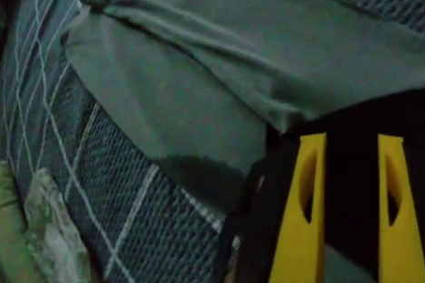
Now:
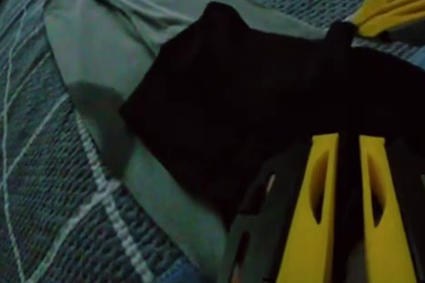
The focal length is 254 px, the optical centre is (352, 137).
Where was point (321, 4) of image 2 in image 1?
out of view
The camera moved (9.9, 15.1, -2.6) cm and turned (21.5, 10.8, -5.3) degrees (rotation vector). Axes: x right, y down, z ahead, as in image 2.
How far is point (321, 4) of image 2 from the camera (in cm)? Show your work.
Match in image 1: out of view, so can't triangulate
Depth by eye ≈ 32.9 cm
